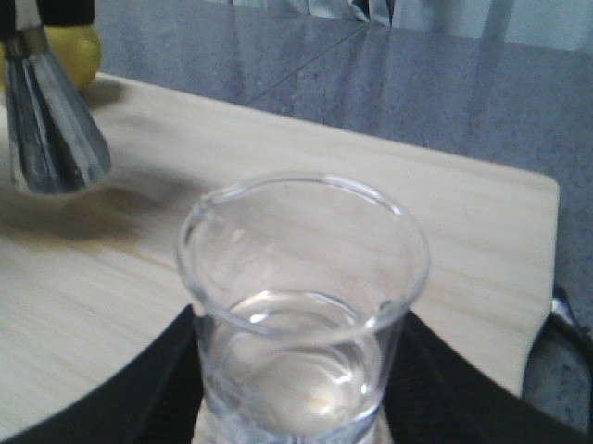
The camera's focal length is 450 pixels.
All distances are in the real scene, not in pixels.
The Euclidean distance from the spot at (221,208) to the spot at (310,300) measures 0.07 m.
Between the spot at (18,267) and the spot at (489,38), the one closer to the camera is the spot at (18,267).
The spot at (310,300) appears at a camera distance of 0.16 m.
